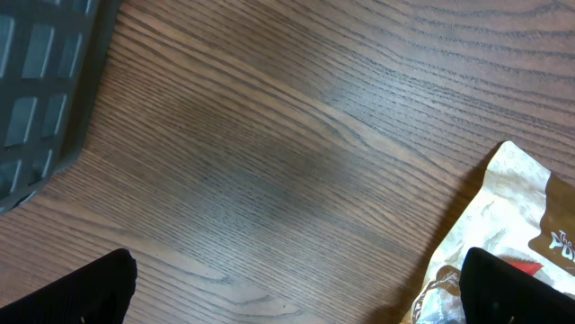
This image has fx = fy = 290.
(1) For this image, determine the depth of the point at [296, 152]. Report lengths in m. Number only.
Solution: 0.213
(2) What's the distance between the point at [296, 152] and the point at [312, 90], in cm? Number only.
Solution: 4.5
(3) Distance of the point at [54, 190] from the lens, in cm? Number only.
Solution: 23.0
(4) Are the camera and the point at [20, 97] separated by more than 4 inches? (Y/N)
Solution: Y
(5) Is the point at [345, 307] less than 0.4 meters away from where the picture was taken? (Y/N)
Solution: Y
